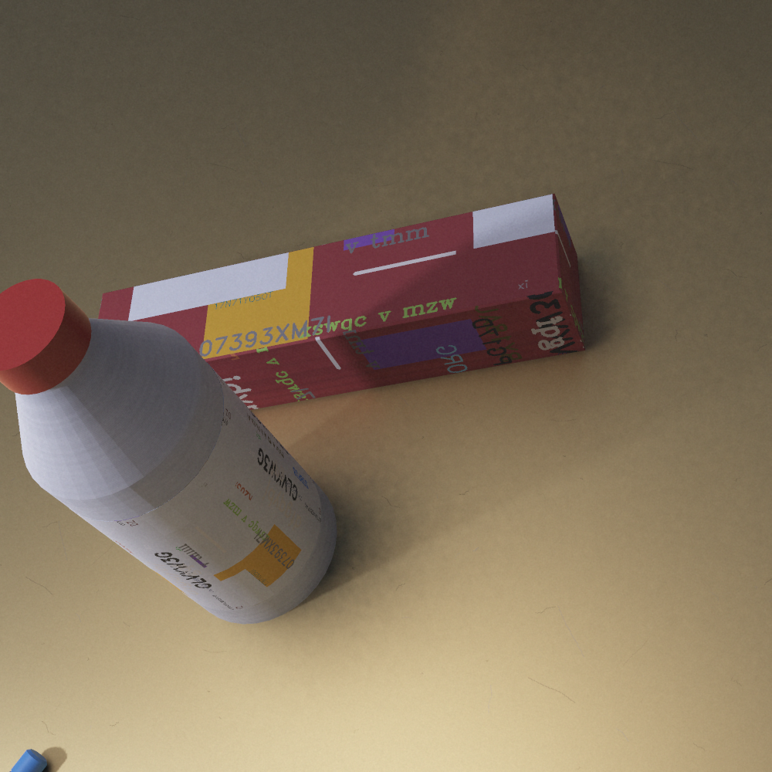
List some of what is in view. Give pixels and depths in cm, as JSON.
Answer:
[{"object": "bottle", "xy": [162, 456], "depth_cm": 33.6}]

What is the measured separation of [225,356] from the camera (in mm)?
442

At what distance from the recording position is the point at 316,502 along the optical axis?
1.369 ft

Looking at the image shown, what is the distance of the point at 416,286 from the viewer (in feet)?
1.395

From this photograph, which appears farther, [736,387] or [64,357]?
[736,387]

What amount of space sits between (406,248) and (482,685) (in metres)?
0.162

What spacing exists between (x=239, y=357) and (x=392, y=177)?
12.4 cm

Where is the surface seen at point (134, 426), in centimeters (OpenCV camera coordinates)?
(-7.2, 1.2, 33.2)

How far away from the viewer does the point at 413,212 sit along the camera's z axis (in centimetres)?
49.9

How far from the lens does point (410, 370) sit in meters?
0.446

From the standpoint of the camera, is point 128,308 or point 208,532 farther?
point 128,308

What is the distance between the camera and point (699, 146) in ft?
1.519

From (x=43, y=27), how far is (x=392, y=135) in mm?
270

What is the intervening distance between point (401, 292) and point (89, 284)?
19.2 cm

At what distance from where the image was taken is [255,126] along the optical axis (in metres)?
0.565

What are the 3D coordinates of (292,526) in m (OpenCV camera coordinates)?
(-0.032, 0.048, 0.399)

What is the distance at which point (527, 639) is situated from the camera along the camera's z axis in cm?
38.4

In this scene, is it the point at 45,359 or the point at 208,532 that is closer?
the point at 45,359
